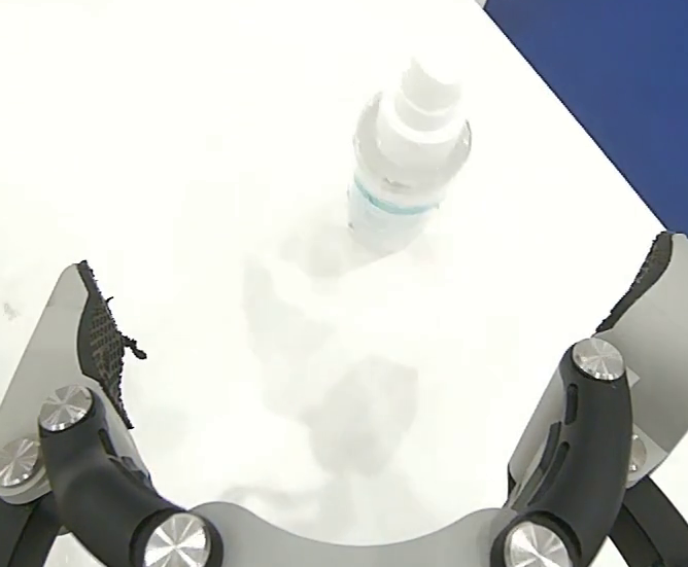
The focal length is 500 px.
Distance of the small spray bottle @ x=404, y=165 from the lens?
Approx. 15.8 cm.
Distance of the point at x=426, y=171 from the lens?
Approx. 15.9 cm.
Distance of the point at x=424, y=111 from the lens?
Approx. 13.6 cm.
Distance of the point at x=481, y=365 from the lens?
Approx. 24.5 cm.
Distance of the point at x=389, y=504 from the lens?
Approx. 23.5 cm.
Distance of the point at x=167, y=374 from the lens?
Approx. 24.6 cm.
